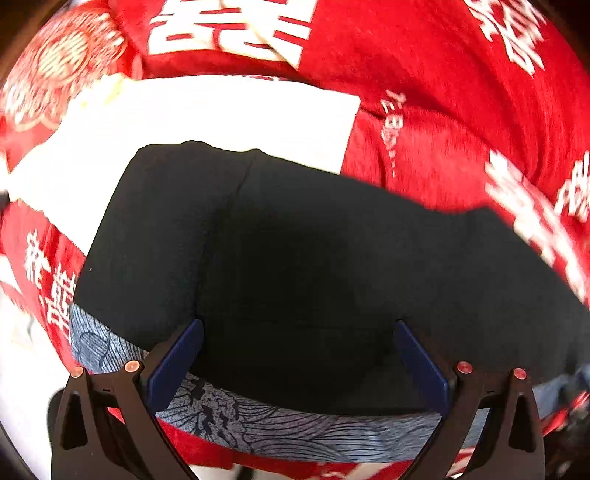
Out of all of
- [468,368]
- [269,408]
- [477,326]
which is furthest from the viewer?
[477,326]

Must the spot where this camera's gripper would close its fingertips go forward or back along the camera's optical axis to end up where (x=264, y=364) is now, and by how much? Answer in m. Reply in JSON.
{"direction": "back", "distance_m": 0.025}

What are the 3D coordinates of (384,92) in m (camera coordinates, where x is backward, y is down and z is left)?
(-0.309, -0.281, -0.154)

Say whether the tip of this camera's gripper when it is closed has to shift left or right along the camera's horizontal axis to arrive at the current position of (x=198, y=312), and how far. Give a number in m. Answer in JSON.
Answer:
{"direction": "left", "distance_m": 0.053}

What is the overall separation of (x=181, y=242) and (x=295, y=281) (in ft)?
0.229

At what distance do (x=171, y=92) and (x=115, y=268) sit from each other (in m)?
0.286

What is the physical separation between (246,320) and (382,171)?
23.0 cm

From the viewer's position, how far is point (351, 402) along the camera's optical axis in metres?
0.101

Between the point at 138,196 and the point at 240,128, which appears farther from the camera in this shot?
the point at 240,128

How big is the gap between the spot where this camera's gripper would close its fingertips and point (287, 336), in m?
0.020

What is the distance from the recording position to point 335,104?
273 millimetres

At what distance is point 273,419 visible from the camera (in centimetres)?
9.4

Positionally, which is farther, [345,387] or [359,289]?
[359,289]

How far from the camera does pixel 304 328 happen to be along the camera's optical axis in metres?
0.116

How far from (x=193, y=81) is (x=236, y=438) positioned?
1.381ft

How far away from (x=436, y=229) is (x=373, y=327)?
0.095 meters

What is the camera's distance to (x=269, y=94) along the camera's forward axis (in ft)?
0.842

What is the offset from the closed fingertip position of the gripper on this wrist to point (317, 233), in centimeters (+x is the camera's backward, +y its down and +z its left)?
(-0.6, -4.6, -1.3)

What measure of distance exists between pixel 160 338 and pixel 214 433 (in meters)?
0.059

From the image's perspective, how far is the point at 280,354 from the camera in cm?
10.9

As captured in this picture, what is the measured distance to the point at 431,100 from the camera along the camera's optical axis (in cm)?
27.8

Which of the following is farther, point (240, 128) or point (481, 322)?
point (240, 128)

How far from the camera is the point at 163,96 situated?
0.232 meters

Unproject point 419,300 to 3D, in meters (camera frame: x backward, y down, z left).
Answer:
(-0.130, 0.031, -0.079)

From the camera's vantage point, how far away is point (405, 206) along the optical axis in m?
0.158

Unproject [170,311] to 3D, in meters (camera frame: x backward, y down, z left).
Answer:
(-0.106, 0.032, 0.068)

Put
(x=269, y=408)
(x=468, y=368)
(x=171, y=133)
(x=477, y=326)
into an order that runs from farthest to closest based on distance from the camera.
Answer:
(x=171, y=133), (x=477, y=326), (x=269, y=408), (x=468, y=368)
